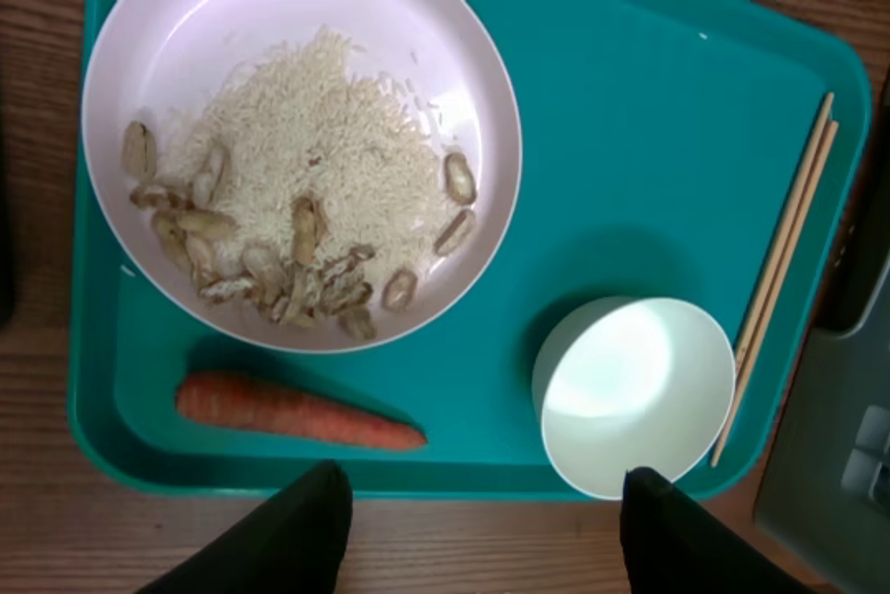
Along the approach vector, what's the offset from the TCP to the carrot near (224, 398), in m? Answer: 0.13 m
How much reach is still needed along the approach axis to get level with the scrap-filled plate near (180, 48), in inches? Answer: 7 in
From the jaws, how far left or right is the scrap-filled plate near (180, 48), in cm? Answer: left: 13 cm
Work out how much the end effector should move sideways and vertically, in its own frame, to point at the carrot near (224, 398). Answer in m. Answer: left: 0.12 m and down: 0.08 m
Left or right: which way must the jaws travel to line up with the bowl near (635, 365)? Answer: right
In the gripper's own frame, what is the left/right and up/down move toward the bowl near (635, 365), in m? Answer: right: 0.09 m and down: 0.11 m
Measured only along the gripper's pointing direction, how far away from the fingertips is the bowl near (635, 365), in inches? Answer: 8 in
